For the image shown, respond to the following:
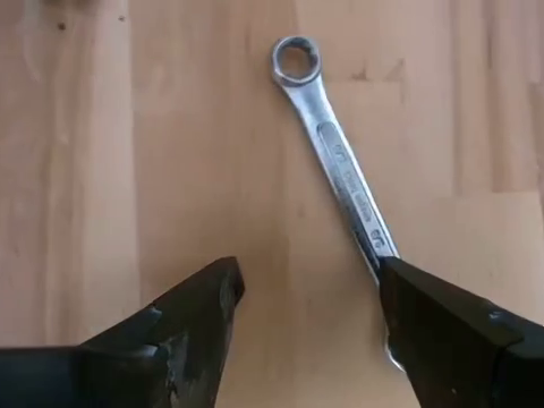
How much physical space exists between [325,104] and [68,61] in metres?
0.072

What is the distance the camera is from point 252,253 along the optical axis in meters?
0.102

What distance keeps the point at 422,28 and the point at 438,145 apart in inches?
1.50

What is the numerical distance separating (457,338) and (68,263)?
9.5cm

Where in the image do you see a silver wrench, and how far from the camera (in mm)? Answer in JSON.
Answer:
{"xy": [338, 170], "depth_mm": 104}

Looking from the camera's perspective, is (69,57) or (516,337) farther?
(69,57)

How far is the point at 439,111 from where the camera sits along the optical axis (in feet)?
0.348

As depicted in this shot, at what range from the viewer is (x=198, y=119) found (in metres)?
0.102

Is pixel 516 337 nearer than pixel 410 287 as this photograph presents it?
Yes

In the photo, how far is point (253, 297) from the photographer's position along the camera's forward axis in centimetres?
10.2

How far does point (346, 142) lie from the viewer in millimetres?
104

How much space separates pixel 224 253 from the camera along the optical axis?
0.333ft

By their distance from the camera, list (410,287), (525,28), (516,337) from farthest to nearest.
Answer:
(525,28) → (410,287) → (516,337)

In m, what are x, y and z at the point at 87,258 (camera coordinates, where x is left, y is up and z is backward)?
(0.049, -0.015, -0.098)

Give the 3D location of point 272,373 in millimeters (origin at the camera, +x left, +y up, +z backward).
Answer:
(0, -47, -101)

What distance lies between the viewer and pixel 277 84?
0.104 metres

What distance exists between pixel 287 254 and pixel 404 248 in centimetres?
3.4

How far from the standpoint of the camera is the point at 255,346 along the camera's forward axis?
0.101 meters
